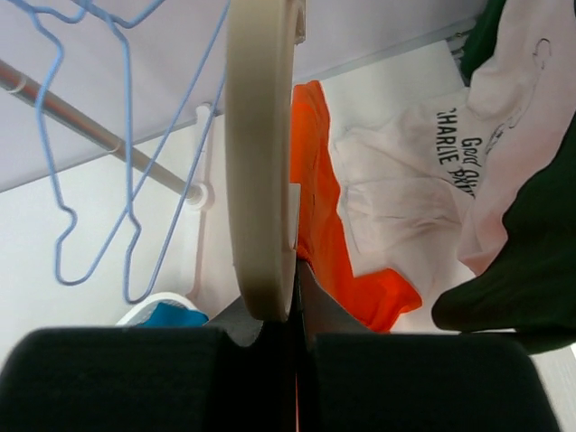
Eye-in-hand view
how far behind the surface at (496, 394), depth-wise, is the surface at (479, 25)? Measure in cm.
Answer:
49.9 cm.
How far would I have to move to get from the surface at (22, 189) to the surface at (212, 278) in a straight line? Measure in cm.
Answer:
52.3 cm.
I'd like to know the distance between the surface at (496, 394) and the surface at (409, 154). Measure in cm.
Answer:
58.4 cm.
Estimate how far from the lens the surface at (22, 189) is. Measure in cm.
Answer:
79.6 cm.
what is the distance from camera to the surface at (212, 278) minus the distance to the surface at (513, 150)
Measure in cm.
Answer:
25.5 cm.
